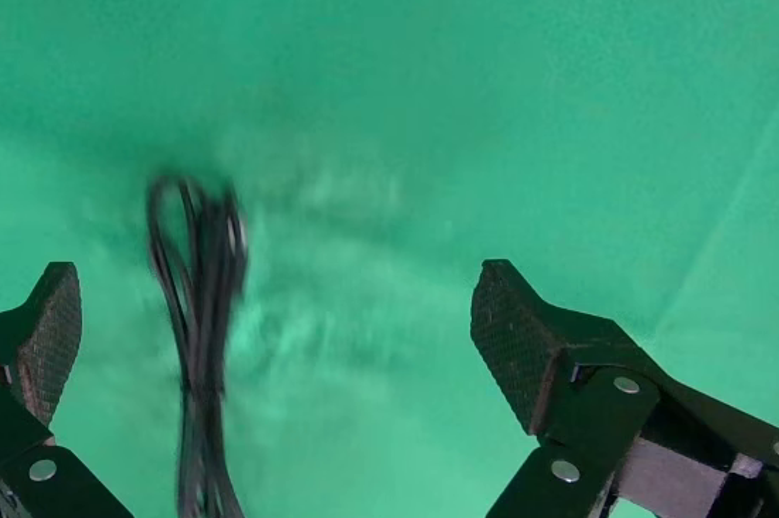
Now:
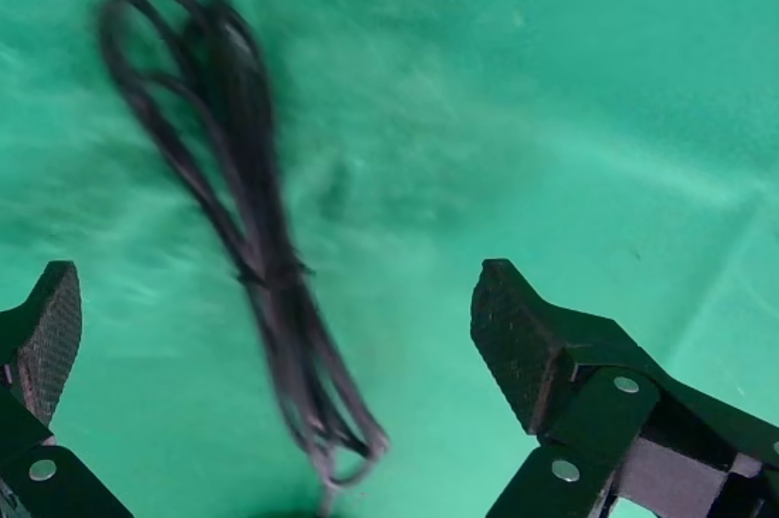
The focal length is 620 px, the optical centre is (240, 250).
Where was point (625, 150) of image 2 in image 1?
hidden
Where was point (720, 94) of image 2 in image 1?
[572, 289]
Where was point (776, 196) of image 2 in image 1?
hidden
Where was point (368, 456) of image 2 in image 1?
out of view
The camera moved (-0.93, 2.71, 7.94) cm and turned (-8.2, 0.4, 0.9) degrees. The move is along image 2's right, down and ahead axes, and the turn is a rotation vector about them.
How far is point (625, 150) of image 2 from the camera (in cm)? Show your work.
Same point in image 1: hidden, so can't triangulate
Depth ≈ 20.4 cm
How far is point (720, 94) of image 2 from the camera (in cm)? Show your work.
Same point in image 1: (572, 289)
Lens distortion: small
With the camera's turn undone = (572, 289) rotated by (8.2, -0.4, -0.9) degrees = (567, 195)
Shift in x = 567 − 720 = -153 px
Pixels from centre = 567 − 240 = 327 px
Depth = (focal length × move right − pixels from centre × move ahead) / shift = (620 × (-0.93) − 327 × 7.94) / (-153) = (-576.6 − 2596.38) / (-153) = -3172.98 / (-153) = 20.7 cm
